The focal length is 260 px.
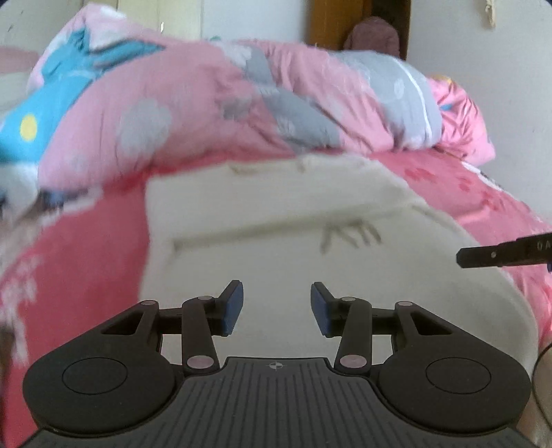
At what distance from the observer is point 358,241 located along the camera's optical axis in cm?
30.7

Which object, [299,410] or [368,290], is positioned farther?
[368,290]

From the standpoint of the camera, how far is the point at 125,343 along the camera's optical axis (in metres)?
0.06

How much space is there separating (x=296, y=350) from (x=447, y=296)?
17.7cm

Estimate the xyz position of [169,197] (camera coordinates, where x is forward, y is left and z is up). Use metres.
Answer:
(0.341, 0.151, 0.041)

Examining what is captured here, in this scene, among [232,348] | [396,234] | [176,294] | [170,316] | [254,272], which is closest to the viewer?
[170,316]

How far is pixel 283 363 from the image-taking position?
0.06 metres

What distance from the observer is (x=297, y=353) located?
183 millimetres

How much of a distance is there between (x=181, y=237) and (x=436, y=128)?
2.390ft

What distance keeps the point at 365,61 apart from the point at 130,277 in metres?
0.64

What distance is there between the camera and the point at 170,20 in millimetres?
1352

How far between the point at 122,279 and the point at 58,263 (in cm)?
11.4

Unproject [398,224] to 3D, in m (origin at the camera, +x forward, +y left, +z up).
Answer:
(0.344, -0.173, 0.005)

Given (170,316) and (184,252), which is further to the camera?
(184,252)

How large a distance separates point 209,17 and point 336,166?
2.15 metres

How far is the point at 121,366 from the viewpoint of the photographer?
0.05 metres

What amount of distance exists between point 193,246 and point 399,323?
0.24 meters

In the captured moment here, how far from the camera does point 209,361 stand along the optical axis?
6.2 cm

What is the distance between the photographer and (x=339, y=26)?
5.709 ft

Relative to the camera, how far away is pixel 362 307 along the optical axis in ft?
0.30

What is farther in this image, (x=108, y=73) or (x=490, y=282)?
(x=108, y=73)

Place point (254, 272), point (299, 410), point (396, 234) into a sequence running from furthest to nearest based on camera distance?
1. point (396, 234)
2. point (254, 272)
3. point (299, 410)

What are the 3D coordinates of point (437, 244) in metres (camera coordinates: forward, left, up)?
(0.307, -0.219, -0.023)
